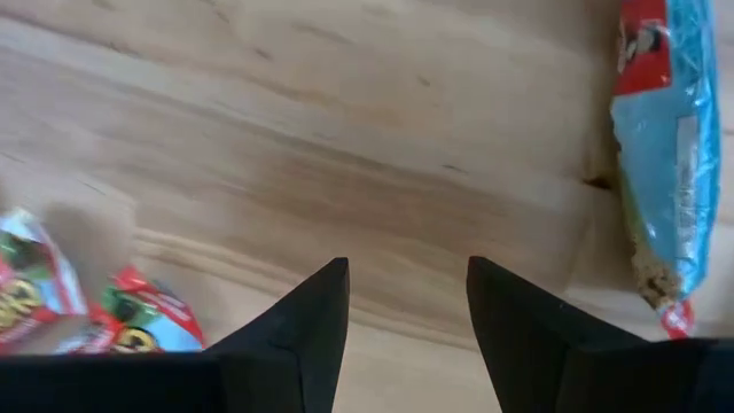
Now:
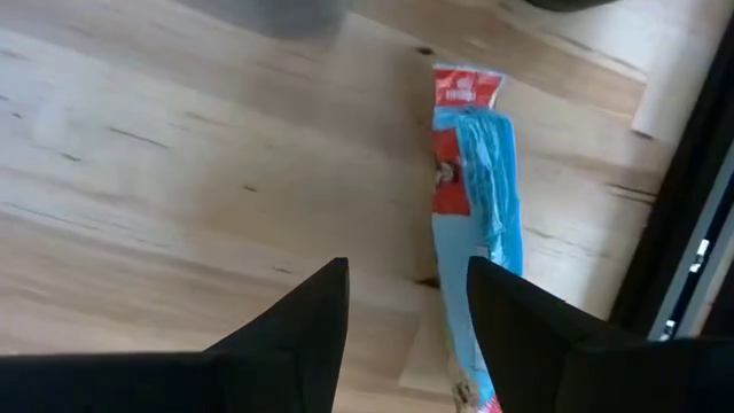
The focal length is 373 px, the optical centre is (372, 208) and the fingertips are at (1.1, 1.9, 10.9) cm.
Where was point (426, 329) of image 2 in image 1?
[595, 234]
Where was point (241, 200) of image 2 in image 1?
[414, 94]
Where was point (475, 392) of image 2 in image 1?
[676, 283]
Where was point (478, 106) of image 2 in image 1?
out of view
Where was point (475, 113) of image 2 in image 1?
out of view
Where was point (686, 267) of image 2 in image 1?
out of view
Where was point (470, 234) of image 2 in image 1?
[671, 107]
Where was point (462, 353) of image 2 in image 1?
[659, 245]
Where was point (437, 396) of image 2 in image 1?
[603, 310]
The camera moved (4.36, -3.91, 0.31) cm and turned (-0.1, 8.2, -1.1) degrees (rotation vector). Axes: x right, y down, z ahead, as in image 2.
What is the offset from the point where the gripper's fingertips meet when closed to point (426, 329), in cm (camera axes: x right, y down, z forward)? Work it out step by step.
Same point in image 1: (595, 234)
Lens distortion: small
With the camera's turn undone = (595, 234) rotated by (0.1, -8.2, 1.1) degrees = (527, 235)
Shift in x = 527 - 426 = 101 px
Pixels from centre = 527 - 372 = 155 px
Depth = (focal length × move right - pixels from centre × move ahead) / shift = (373 × 4.36 - 155 × 0.31) / 101 = (1626.28 - 48.05) / 101 = 1578.23 / 101 = 15.6 cm
Right of the camera = (x - centre x) × depth / focal length = (426 - 372) × 15.6 / 373 = 2.3 cm
Down from the camera = (y - centre y) × depth / focal length = (329 - 208) × 15.6 / 373 = 5.1 cm
From the fingertips = (right, down, depth) - fingertips = (2.3, 5.1, 15.6) - (1.1, 1.9, 10.9) = (1.2, 3.2, 4.7) cm
Would closing now pinch that exact spot? no
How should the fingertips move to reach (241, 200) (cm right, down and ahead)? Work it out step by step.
Same point in image 1: (414, 94)
Lens distortion: small
With the camera's turn undone = (414, 94) rotated by (0.1, -8.2, 1.1) degrees = (363, 94)
Shift in x = 363 - 241 = 122 px
Pixels from centre = 363 - 372 = -9 px
Depth = (focal length × move right - pixels from centre × move ahead) / shift = (373 × 4.36 - (-9) × 0.31) / 122 = (1626.28 - (-2.79)) / 122 = 1629.07 / 122 = 13.4 cm
Right of the camera = (x - centre x) × depth / focal length = (241 - 372) × 13.4 / 373 = -4.7 cm
Down from the camera = (y - centre y) × depth / focal length = (200 - 208) × 13.4 / 373 = -0.3 cm
From the fingertips = (right, down, depth) - fingertips = (-4.7, -0.3, 13.4) - (1.1, 1.9, 10.9) = (-5.8, -2.2, 2.5) cm
Would closing now pinch that exact spot? no
